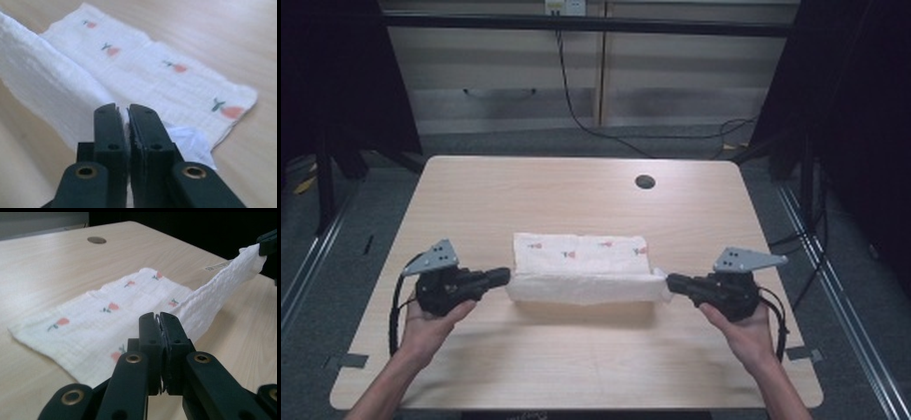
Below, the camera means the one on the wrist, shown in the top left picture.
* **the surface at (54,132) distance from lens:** 25 cm
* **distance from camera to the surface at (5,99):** 28 cm
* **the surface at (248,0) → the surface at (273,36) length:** 9 cm
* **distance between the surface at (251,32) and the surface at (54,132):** 26 cm
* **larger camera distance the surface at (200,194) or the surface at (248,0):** the surface at (248,0)
